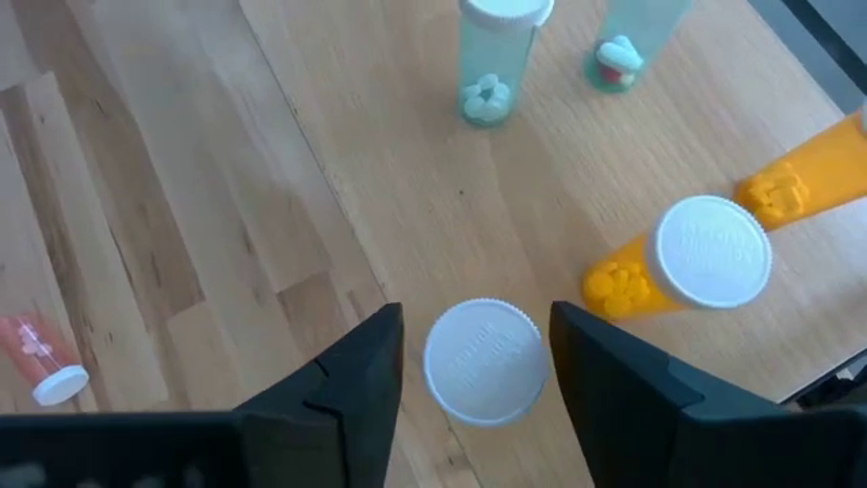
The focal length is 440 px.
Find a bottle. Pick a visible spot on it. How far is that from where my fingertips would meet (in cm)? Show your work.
Where the fingertips would meet: pixel (486, 318), depth ≈ 10.9 cm
Bottle: pixel (694, 265), depth ≈ 9.6 cm
Forward = object depth − fingertip depth = 9.6 − 10.9 = -1.3 cm
Right of the fingertips ≈ 4.5 cm
Down from the fingertips ≈ -1.4 cm
Distance = √(forward² + right² + down²) = √((-1.3)² + 4.5² + (-1.4)²) = 4.9 cm
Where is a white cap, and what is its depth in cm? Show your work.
Location: (485, 358)
Edge pixels: (457, 418), (513, 306)
Size in the image = √((513 − 457)² + (418 − 306)²) = 125 px
Physical size ≈ 2.5 cm
Depth = focal length × physical size ÷ size in the image = 440 × 2.5 ÷ 125 = 8.8 cm
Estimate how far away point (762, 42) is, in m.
0.189
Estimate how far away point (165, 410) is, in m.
0.283
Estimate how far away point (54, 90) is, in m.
0.340
